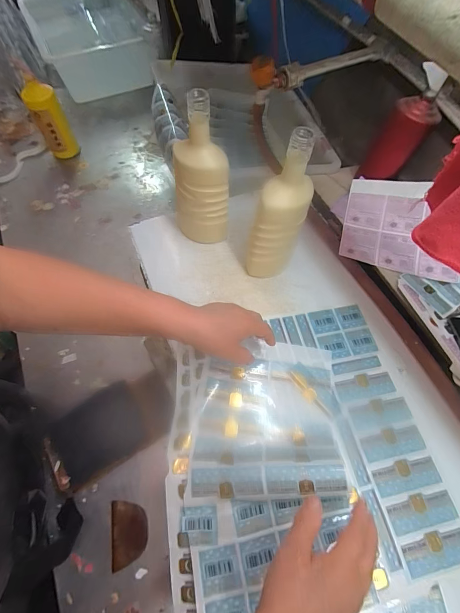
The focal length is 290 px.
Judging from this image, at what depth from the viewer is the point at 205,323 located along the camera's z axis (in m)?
0.350

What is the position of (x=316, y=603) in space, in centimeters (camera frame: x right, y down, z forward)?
(7.1, 24.6, 24.1)

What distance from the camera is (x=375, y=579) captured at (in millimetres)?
351

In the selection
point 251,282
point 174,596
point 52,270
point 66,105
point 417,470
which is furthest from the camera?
point 66,105

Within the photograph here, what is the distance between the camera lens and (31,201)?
745mm

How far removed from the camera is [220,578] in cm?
35.1

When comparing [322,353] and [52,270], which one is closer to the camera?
[52,270]

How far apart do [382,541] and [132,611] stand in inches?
14.68

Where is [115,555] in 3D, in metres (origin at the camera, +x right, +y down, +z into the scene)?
(-0.176, 0.383, 0.448)

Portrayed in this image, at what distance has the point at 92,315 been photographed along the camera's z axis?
1.062 ft

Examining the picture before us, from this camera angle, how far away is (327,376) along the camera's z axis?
47.4 centimetres

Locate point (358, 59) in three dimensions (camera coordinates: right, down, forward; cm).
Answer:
(25.7, -49.6, 58.2)

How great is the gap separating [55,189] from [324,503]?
918 millimetres

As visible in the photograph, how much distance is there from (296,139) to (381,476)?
471mm

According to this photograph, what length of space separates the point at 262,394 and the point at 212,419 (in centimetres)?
8.7

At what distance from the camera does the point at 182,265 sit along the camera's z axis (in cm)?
56.9

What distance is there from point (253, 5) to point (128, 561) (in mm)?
1290

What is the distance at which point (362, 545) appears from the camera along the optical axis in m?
0.280

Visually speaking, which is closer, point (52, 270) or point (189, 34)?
point (52, 270)

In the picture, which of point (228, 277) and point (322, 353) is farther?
point (228, 277)

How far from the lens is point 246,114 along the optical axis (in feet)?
2.671

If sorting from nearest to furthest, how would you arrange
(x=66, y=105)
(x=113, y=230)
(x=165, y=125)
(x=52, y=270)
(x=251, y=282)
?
(x=52, y=270) → (x=251, y=282) → (x=165, y=125) → (x=113, y=230) → (x=66, y=105)

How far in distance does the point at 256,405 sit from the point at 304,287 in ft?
0.790
